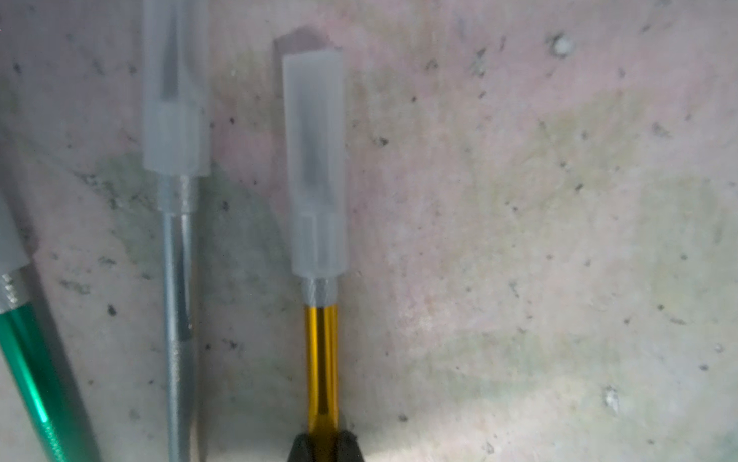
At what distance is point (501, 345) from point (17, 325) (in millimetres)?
115

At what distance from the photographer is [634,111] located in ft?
0.271

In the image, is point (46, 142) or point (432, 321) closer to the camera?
point (46, 142)

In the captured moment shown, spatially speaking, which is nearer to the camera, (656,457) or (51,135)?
(51,135)

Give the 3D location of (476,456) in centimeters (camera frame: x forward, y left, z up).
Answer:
(9.9, -3.0, -6.0)

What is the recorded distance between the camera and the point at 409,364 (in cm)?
8.8

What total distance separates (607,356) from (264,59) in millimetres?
109

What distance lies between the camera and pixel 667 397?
0.345 ft

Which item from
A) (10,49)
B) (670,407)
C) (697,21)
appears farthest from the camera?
(670,407)

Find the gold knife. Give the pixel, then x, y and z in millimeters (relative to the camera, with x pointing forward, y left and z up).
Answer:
(322, 362), at (80, 12, -30)

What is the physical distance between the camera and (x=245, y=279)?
7.5 centimetres

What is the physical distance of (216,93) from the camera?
65 mm

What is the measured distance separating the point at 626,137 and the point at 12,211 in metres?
0.132

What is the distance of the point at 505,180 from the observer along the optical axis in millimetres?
81

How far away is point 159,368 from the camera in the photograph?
0.247ft

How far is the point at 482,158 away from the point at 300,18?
46 millimetres

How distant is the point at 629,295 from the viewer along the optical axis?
94mm

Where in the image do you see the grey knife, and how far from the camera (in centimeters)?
(180, 341), 7.4 centimeters

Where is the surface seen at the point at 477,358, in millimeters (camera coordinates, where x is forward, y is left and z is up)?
(91, -27, -31)

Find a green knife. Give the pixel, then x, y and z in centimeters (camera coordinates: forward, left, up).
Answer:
(44, 394), at (6.9, 7.7, -3.6)
